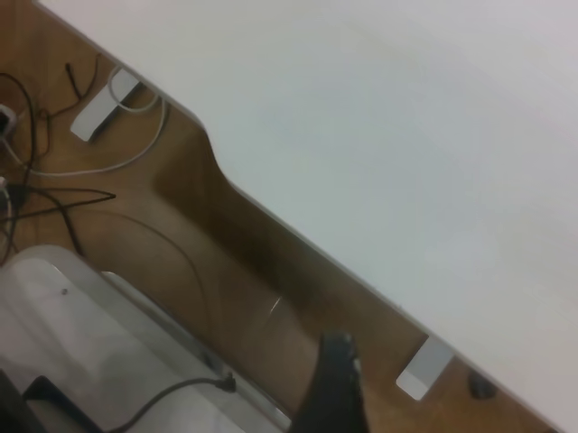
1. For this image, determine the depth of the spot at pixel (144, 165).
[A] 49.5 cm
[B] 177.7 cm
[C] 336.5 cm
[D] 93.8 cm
A
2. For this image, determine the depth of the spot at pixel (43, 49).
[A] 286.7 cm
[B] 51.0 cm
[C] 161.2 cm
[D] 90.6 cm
B
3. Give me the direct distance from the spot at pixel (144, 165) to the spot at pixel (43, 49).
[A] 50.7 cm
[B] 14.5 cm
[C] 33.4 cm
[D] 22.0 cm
B
